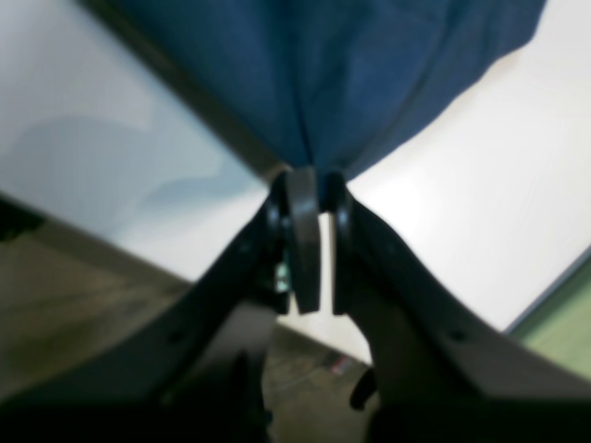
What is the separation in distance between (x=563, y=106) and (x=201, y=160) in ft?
0.53

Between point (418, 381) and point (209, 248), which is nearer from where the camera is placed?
point (418, 381)

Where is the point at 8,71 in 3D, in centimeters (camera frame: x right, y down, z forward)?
(-8.8, -4.6, 10.9)

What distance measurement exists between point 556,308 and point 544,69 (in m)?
0.14

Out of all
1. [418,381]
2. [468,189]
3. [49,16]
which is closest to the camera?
[418,381]

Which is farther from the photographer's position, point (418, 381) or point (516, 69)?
point (516, 69)

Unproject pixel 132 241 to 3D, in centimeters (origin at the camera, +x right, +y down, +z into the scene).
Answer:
(-6.3, 0.8, 13.6)

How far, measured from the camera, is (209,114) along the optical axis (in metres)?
0.12

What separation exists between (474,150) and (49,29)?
0.525 ft

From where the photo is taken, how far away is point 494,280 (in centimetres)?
17.8

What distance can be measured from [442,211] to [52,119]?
155mm

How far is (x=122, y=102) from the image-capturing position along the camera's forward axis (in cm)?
11.8

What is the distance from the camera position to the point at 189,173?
131mm

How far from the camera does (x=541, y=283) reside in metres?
0.19

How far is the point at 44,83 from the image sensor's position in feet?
0.37

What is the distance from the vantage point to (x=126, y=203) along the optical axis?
13.1cm

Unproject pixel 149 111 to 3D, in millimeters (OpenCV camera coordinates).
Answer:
(-50, -38, 120)

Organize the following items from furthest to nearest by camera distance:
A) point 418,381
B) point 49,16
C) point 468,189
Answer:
point 468,189 > point 49,16 > point 418,381

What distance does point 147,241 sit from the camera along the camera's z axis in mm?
137

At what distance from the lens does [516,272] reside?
0.586 feet

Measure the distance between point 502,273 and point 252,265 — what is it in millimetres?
159

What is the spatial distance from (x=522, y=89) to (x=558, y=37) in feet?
0.08
